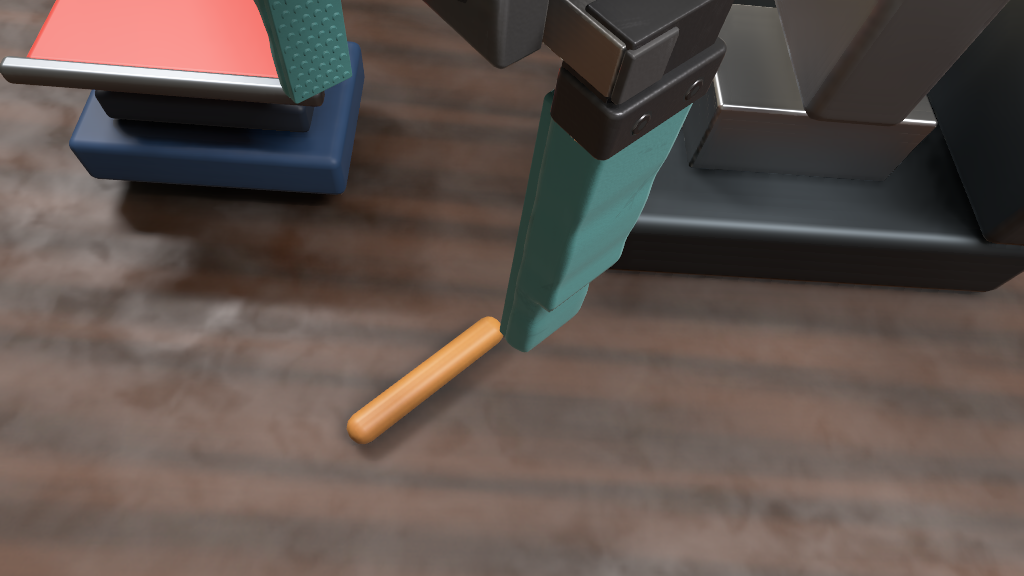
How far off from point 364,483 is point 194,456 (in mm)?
94

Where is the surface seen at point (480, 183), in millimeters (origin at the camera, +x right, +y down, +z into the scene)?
(-22, -74, 465)

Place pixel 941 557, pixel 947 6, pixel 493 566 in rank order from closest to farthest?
pixel 947 6
pixel 493 566
pixel 941 557

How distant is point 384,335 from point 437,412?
0.059m

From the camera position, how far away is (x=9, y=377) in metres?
0.369

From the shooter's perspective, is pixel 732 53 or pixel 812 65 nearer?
pixel 812 65

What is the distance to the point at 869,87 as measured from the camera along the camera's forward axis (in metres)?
0.289

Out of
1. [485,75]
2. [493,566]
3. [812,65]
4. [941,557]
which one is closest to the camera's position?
[812,65]

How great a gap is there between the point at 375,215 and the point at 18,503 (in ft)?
0.826

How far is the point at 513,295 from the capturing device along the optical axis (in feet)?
0.564

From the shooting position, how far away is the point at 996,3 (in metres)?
0.251

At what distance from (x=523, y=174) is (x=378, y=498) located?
0.242 m

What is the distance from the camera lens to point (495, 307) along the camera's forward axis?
1.374ft

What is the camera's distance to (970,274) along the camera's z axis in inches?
16.97

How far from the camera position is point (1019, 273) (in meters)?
0.431

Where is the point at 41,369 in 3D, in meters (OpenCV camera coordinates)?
(-0.268, 0.046, 0.373)

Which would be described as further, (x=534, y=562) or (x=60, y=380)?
(x=60, y=380)

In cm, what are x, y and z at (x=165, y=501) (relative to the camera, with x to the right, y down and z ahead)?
(-18.3, 11.3, 34.5)

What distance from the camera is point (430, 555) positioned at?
0.345 metres

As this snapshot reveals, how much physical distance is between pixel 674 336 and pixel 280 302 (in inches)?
9.84

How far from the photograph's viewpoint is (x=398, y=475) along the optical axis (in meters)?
0.363

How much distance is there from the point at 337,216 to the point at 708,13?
1.225 ft
